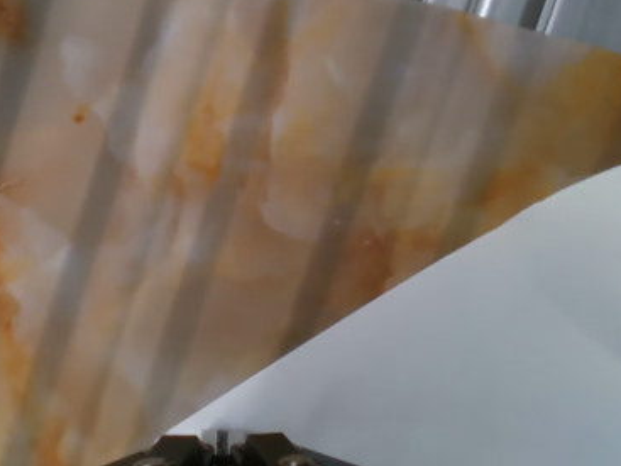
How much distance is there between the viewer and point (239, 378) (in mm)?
262

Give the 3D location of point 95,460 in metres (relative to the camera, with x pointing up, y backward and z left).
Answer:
(-0.079, -0.260, 0.074)

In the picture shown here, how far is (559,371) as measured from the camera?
26.8 cm

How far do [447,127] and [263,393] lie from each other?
10.9 cm

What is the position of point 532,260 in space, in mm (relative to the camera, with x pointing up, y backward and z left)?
(-9, -265, -74)

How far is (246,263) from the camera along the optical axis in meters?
0.259

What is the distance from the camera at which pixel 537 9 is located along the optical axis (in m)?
0.260

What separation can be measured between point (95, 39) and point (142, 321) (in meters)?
0.096

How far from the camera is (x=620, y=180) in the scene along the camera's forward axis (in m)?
0.264

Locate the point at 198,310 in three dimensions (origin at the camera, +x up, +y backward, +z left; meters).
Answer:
(-0.027, -0.259, 0.038)

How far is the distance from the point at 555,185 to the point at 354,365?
90 millimetres

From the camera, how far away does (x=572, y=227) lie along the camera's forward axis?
10.40 inches

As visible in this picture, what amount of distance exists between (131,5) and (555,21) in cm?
14.0

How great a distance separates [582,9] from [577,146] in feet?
0.147

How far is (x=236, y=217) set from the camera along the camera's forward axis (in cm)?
25.8

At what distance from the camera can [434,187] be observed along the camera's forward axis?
261 millimetres

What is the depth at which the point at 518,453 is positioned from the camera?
26.9 cm
